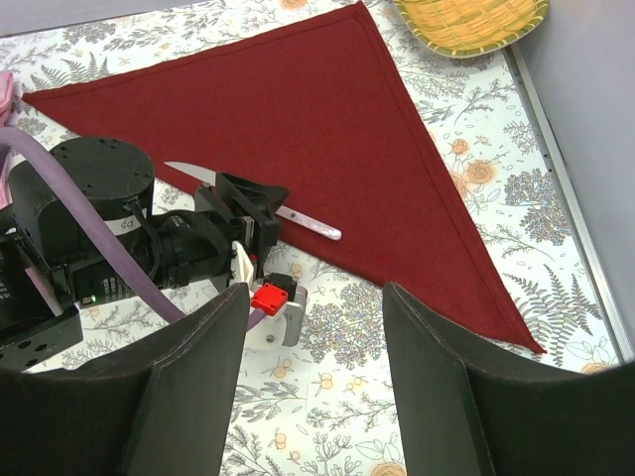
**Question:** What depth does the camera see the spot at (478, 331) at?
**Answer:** ~37.8 centimeters

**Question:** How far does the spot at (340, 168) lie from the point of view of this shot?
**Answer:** ~45.1 centimeters

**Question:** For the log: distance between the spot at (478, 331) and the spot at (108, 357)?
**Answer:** ~36.5 centimeters

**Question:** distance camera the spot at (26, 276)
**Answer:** ~23.8 centimeters

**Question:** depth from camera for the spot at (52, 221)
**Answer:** ~20.5 centimeters

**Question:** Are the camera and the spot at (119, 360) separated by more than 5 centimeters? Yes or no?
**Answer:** yes

